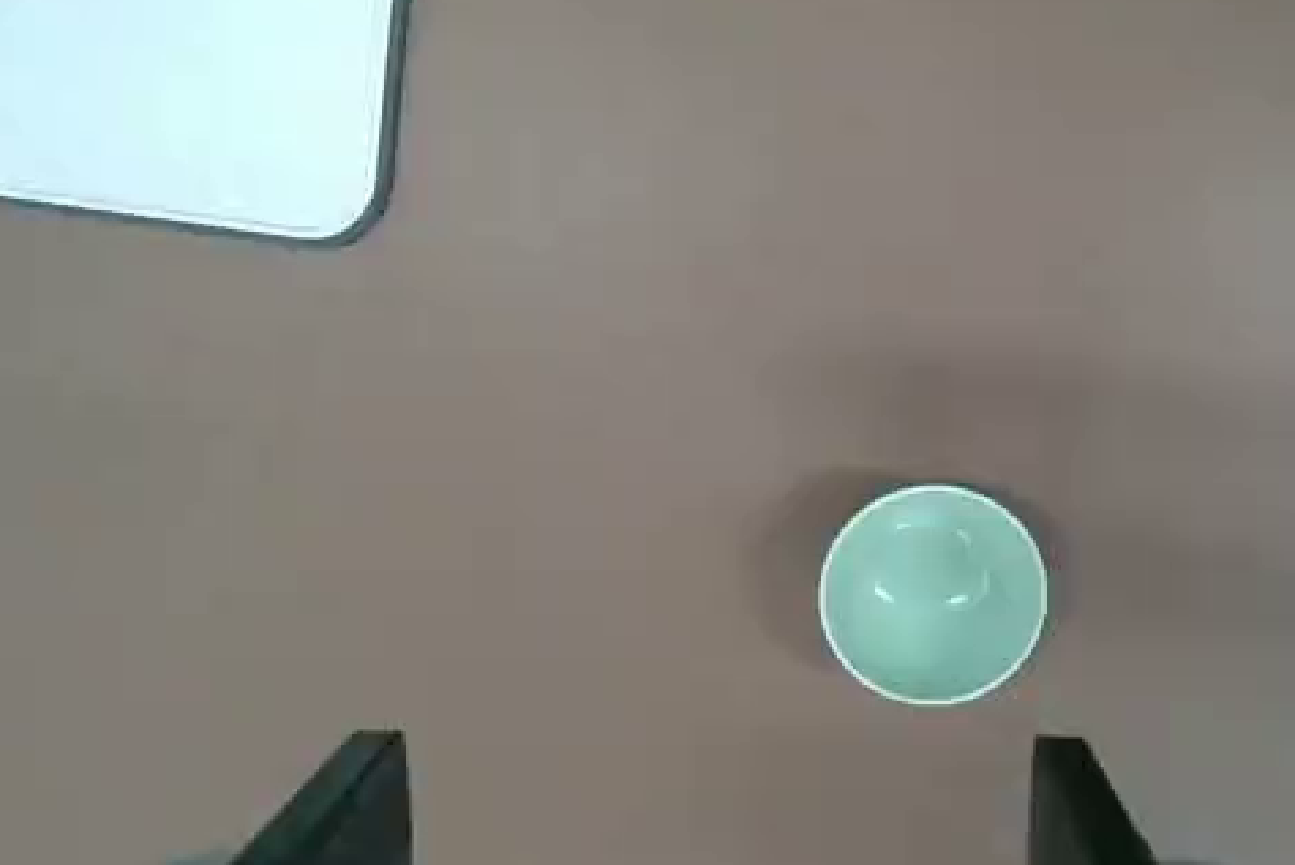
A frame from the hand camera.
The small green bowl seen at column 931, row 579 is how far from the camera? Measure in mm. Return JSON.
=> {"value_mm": 594}
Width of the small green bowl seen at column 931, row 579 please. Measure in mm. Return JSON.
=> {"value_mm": 121}
